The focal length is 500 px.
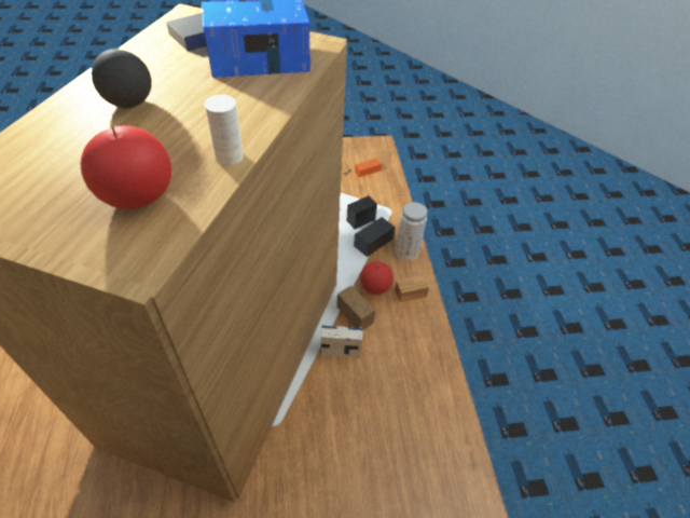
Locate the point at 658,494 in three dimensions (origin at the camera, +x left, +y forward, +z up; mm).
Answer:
(-1046, 1637, -787)

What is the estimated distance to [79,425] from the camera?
84.6cm

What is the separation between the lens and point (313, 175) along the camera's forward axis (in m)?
0.779

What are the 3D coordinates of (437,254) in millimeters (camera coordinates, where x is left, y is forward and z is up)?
(-431, 2305, 22)

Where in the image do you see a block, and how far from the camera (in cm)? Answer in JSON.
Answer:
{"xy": [368, 167], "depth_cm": 146.7}

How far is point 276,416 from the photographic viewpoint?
988 mm

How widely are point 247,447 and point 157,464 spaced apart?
0.530 feet

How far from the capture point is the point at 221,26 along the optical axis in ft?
2.051

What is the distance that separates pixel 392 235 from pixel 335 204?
0.359m

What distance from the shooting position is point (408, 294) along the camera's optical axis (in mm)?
1166

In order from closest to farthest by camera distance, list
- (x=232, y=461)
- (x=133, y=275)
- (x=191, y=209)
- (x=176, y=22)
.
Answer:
(x=133, y=275) < (x=191, y=209) < (x=176, y=22) < (x=232, y=461)

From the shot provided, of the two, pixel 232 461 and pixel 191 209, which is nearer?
pixel 191 209

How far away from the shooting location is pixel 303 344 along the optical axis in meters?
1.043

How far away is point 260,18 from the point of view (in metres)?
0.642

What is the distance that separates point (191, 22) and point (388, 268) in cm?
65.6

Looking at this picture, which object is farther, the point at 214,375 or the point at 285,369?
the point at 285,369

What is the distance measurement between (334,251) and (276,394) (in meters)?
0.326

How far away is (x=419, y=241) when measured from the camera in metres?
1.222

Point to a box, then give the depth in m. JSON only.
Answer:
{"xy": [257, 37], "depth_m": 0.644}
